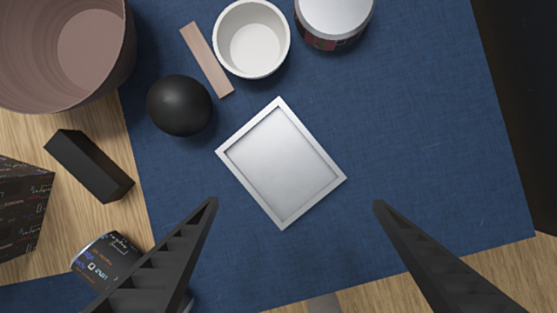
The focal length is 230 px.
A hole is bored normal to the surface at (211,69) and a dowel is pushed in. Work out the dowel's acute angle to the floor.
90 degrees
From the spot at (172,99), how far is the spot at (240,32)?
4.8 inches
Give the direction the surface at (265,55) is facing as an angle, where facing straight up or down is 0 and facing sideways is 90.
0 degrees
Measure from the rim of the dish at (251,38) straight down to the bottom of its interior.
1.1 inches
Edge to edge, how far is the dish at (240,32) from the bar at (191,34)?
0.4 inches
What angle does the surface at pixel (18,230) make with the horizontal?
90 degrees
